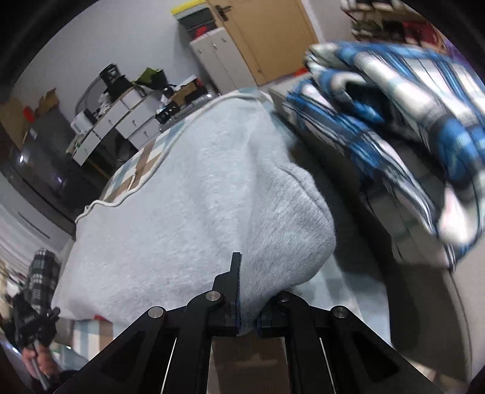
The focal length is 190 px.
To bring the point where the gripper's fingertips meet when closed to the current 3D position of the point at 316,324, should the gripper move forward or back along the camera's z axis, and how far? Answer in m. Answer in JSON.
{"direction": "back", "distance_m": 0.071}

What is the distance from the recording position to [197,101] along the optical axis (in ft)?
3.221

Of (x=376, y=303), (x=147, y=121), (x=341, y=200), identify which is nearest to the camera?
(x=376, y=303)

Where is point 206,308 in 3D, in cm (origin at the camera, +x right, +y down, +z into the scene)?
(-1.7, 3.9, 6.4)

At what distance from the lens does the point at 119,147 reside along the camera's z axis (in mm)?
1364

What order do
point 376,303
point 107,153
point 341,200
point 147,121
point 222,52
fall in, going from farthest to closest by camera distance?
point 107,153
point 147,121
point 222,52
point 341,200
point 376,303

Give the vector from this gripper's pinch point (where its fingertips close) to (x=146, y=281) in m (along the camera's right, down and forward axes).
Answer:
(-0.107, 0.038, 0.031)

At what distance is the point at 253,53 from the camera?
1.241 metres

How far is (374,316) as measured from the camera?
0.091 m

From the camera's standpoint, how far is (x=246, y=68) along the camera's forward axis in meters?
1.019

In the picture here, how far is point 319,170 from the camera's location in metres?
0.178

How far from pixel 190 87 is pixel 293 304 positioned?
1391 mm

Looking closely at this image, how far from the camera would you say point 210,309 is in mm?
65

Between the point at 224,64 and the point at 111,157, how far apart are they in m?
1.450

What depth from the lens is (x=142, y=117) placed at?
110.4cm

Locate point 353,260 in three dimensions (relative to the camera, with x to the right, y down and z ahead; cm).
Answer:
(7.8, 3.8, 12.1)

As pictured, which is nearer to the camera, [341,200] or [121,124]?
[341,200]

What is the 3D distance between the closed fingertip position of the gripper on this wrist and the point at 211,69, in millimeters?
1316

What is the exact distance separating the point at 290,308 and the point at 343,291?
71mm

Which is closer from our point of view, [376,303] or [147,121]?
[376,303]

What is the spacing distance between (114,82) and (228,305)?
1.565 m

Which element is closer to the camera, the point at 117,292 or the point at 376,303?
the point at 376,303

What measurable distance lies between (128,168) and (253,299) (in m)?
0.625

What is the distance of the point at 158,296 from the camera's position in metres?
0.146

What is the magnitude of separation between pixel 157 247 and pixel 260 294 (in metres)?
0.151

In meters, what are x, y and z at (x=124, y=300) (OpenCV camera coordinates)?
(-0.141, 0.103, 0.155)

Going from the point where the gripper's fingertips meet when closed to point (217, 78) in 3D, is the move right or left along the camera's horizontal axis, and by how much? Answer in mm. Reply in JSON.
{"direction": "left", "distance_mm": 222}
